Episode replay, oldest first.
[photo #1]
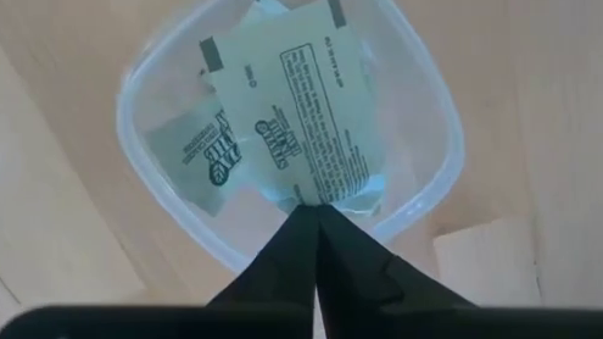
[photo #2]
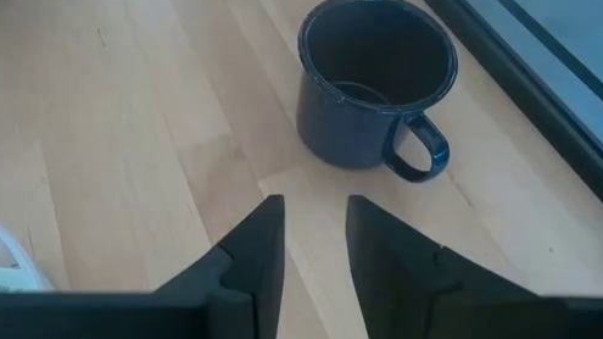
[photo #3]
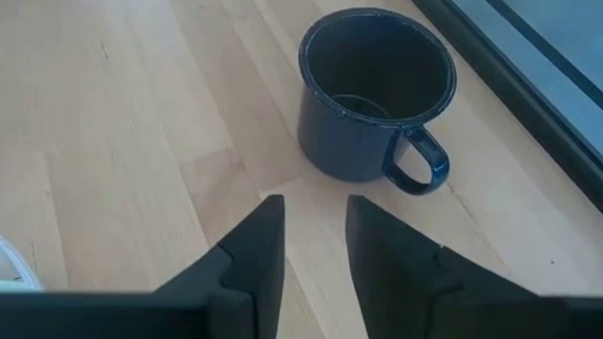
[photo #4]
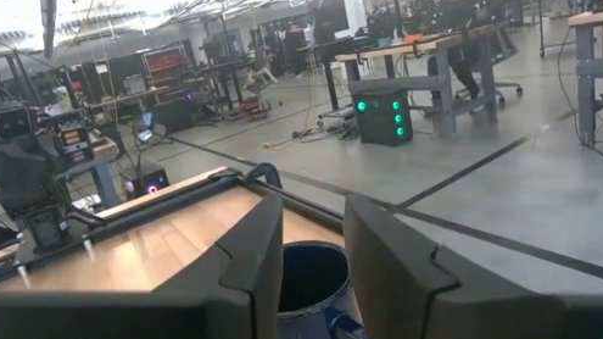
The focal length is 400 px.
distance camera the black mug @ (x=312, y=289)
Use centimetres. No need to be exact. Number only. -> 37
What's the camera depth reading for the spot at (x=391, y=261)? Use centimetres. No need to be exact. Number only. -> 7
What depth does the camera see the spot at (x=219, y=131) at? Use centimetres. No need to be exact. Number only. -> 560
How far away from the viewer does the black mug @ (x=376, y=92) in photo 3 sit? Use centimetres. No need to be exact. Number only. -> 33
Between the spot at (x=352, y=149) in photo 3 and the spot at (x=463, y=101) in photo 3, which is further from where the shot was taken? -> spot at (x=463, y=101) in photo 3
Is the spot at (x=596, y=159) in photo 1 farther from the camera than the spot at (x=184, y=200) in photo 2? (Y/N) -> N
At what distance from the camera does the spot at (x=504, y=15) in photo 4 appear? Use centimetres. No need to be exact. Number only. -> 437
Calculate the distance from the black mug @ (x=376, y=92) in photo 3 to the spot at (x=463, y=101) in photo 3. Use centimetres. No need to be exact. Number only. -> 9
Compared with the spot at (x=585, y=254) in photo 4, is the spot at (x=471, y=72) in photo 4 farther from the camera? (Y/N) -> Y
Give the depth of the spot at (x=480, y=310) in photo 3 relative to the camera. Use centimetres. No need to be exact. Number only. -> 5
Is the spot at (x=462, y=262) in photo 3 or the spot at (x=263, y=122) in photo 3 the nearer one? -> spot at (x=462, y=262) in photo 3
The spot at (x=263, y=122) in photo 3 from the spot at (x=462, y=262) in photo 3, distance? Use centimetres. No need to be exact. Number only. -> 27
